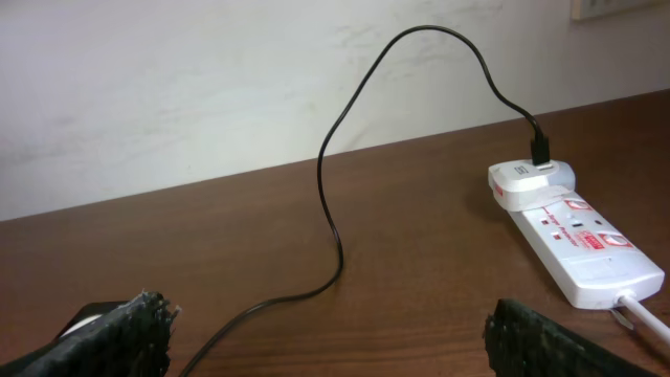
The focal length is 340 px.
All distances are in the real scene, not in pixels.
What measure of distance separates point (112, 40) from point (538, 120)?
2.335 ft

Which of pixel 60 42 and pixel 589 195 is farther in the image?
pixel 60 42

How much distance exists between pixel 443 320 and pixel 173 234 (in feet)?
1.338

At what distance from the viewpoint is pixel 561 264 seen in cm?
26.9

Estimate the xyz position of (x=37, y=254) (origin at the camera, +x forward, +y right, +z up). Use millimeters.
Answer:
(555, -486, -112)

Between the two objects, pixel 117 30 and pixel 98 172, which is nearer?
pixel 117 30

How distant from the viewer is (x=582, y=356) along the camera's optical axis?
6.2 centimetres

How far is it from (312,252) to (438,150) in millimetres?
282

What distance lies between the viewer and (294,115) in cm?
60.0

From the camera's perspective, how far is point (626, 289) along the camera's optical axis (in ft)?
0.797

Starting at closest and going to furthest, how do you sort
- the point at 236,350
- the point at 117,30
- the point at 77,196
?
the point at 236,350
the point at 117,30
the point at 77,196

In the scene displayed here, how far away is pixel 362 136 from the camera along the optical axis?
0.615 m

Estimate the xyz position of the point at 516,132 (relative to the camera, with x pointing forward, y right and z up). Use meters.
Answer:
(0.540, 0.295, 0.088)

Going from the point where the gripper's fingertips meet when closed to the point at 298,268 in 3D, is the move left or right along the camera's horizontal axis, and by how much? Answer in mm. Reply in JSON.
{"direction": "left", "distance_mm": 37}

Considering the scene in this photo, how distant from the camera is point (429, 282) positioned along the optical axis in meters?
0.318

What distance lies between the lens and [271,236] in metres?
0.445

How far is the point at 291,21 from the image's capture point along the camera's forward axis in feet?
1.732

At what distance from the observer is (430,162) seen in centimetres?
52.0

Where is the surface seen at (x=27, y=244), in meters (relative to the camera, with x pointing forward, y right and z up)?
(0.601, -0.543, -0.102)

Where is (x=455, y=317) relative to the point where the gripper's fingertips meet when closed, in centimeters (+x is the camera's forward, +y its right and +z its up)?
(18.5, 10.3, -7.3)

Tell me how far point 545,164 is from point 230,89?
0.481 metres

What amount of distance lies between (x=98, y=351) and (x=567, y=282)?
0.302m

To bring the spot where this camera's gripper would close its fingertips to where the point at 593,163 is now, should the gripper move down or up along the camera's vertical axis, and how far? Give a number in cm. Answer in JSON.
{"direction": "up", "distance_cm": 6.4}

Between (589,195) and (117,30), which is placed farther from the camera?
(117,30)

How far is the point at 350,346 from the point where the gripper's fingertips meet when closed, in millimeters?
208

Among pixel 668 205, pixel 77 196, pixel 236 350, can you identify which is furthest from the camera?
pixel 77 196

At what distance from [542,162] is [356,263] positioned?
21.6 cm
